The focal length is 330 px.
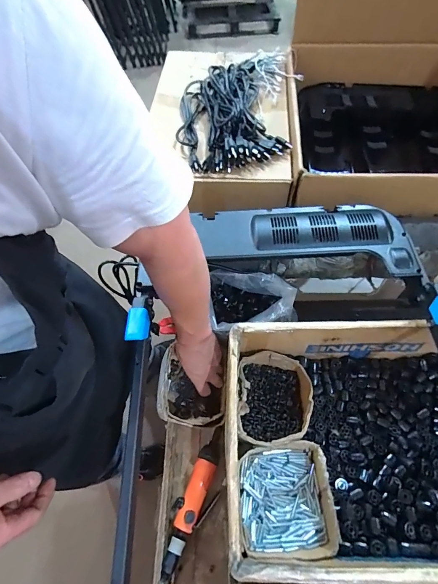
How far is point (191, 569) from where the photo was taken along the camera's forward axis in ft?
1.951

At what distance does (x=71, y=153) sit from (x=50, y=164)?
1.6 cm

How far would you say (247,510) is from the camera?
0.533m

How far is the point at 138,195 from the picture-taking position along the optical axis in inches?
11.03

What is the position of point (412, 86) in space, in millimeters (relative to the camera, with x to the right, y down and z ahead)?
(560, -594, 922)

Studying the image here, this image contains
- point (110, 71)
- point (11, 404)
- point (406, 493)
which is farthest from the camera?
point (406, 493)

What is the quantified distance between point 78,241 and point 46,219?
0.378 m

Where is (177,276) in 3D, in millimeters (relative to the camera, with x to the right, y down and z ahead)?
(-52, -20, 409)

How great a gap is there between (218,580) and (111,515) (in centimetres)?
84.6

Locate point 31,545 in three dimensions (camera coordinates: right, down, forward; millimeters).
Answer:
(-669, 908, 1195)

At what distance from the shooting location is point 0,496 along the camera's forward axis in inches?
16.16

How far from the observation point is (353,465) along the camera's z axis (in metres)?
0.589

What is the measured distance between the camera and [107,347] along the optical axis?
66.7 centimetres

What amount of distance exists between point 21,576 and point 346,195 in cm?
160.9

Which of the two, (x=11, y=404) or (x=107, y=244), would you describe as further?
(x=11, y=404)

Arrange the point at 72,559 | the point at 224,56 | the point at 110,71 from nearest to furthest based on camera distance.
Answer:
the point at 110,71
the point at 224,56
the point at 72,559

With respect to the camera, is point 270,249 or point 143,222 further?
point 270,249

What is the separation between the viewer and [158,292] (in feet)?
1.542

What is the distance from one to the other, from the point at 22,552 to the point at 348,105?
1.826 m

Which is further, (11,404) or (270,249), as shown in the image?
(270,249)

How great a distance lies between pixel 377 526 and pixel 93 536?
111.8cm

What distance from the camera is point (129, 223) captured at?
11.96 inches

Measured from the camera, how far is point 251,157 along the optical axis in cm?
69.0
